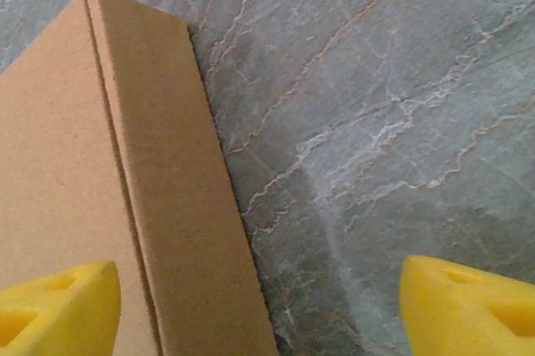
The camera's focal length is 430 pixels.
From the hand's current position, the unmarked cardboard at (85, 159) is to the left.
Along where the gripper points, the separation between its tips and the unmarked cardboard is 1.6 inches.
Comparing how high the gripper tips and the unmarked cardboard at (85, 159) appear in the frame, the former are lower.
